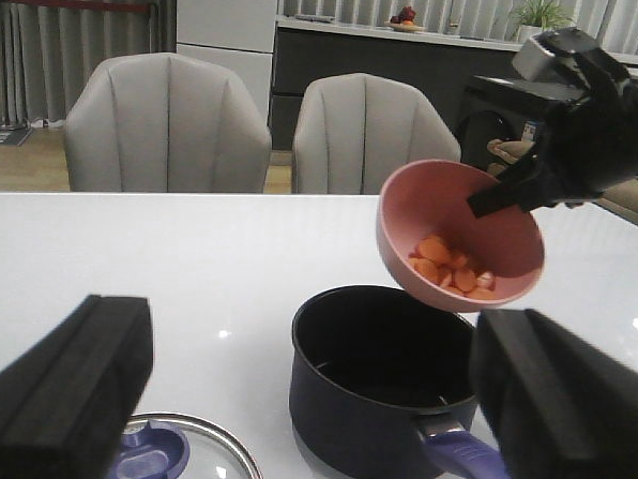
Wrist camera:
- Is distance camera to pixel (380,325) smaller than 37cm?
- No.
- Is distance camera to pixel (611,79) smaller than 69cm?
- Yes.
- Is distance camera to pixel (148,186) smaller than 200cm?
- Yes.
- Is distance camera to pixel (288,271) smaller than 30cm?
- No.
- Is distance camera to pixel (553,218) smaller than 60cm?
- No.
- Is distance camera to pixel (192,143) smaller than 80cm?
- No.
